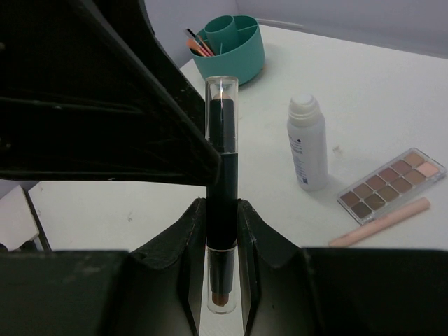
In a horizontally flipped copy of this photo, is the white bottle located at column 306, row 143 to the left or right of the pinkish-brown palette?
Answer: Right.
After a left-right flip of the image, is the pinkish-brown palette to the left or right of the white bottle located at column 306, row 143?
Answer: Left.
